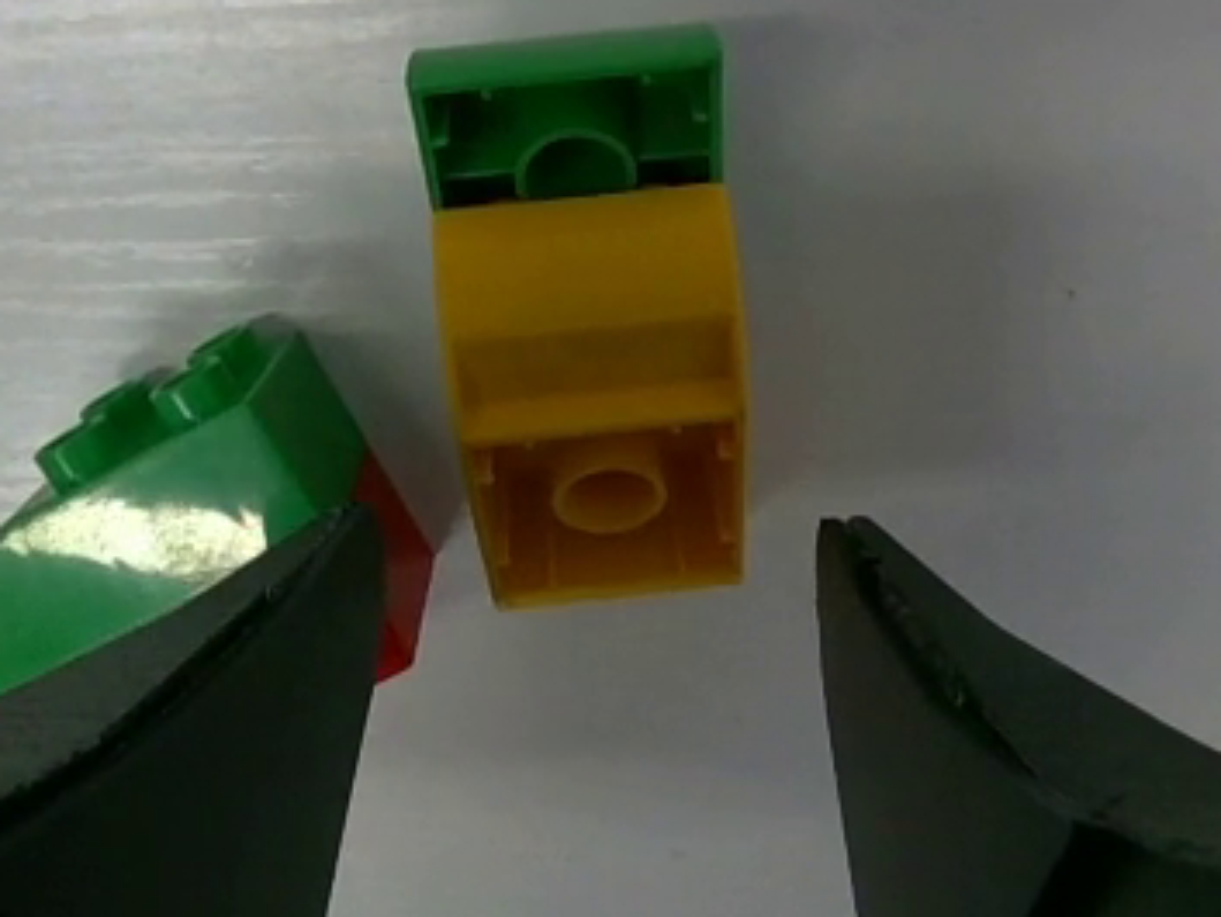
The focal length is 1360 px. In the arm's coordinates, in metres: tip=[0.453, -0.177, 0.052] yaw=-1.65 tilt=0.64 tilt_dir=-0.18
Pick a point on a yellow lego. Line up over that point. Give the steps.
Yellow lego: pixel (589, 309)
Going straight down, the gripper lands at: (593, 503)
Offset right in the image ~ -0.001 m
Offset up in the image ~ 0.025 m
Image right, in the arm's axes = (cos(yaw), sin(yaw)) = (cos(-1.65), sin(-1.65)) = (-0.079, -0.997)
Image up, in the arm's axes = (-sin(yaw), cos(yaw)) = (0.997, -0.079)
Move = offset right * image right + offset up * image up = -0.001 * (-0.079, -0.997) + 0.025 * (0.997, -0.079) = (0.025, -0.001) m
Target = tip + move = (0.453, -0.177) + (0.025, -0.001) = (0.478, -0.178) m
Distance to move = sqrt(0.025**2 + (-0.001)**2) = 0.025 m
Lined up before moving (within 0.02 m)? 0.025 >= 0.02, so no
